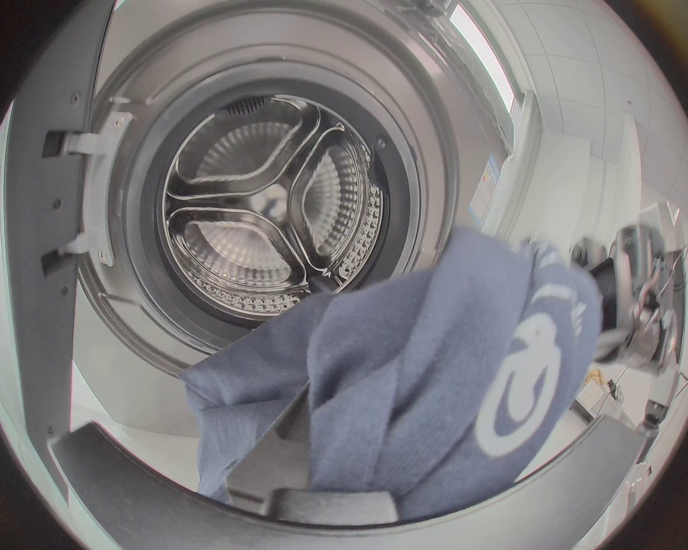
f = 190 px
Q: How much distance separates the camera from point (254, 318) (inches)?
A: Roughly 10.2 inches from the viewpoint.
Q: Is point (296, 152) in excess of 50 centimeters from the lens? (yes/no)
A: No
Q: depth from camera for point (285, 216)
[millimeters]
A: Roughly 415 millimeters.
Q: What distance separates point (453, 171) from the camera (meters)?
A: Around 0.207 meters.
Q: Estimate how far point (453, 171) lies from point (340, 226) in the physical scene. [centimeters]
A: It's about 35.0 centimeters.
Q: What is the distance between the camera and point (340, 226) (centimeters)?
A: Looks like 52.0 centimeters.
